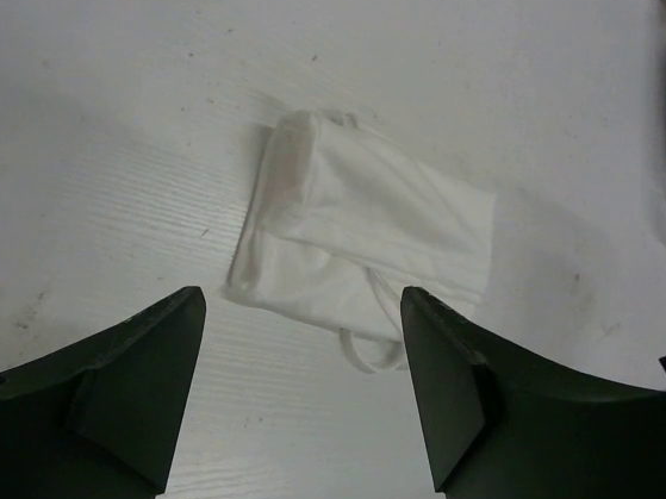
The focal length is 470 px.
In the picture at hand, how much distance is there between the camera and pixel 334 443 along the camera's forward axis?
271mm

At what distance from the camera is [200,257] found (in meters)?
0.228

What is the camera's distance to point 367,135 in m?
0.260

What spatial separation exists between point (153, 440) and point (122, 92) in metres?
0.167

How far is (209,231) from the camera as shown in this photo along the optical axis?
0.760ft

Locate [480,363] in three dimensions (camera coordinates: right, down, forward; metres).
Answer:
(0.026, 0.020, 0.084)

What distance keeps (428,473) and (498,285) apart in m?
0.153

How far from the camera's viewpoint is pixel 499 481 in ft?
0.240

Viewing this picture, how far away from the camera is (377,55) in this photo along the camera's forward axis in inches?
12.23

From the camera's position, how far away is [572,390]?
0.216ft

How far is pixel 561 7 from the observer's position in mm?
472

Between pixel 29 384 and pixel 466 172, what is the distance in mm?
335

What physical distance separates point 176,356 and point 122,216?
0.359 feet

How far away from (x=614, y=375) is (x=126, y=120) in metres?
0.515

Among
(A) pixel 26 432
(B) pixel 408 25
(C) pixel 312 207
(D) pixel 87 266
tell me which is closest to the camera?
(A) pixel 26 432

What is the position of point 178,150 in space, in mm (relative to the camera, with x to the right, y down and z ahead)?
(-76, -49, 224)

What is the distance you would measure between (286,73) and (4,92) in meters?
0.141

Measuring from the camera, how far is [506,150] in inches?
15.55

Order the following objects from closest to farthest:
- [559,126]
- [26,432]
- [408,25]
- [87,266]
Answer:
[26,432]
[87,266]
[408,25]
[559,126]

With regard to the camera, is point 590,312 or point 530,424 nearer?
point 530,424

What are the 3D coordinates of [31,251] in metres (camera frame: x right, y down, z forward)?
(-0.124, 0.001, 0.185)

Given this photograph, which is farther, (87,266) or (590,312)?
(590,312)

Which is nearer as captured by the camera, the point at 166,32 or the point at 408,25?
the point at 166,32
